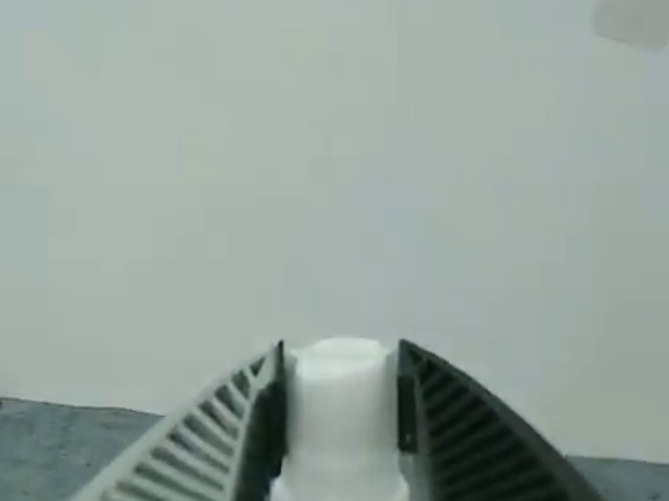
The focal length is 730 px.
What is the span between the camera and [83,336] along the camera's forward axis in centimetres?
52.6

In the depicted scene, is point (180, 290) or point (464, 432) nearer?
point (464, 432)

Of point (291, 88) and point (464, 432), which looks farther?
point (291, 88)

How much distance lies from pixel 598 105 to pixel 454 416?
0.408m

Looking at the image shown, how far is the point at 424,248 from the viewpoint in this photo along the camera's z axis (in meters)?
0.502

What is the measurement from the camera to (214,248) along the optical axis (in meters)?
0.501

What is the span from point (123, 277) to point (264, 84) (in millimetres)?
165

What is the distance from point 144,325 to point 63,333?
5.6 cm

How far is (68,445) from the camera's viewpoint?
1.557 feet

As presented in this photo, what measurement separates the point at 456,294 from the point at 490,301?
0.085 ft

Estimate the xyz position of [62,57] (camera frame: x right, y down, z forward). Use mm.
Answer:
(-166, -118, 458)

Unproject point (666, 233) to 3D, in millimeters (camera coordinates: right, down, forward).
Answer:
(233, -12, 499)

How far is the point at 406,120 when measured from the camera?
470mm

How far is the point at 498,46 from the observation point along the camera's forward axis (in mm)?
451

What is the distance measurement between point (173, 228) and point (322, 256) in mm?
101

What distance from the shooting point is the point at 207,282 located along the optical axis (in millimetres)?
510

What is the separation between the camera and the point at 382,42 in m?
0.451

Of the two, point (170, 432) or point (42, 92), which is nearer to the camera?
point (170, 432)

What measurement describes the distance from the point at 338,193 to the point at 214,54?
0.118 metres

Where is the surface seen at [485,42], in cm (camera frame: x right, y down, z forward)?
(9.5, -13.0, 45.0)

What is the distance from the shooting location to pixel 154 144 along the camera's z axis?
47.8 centimetres
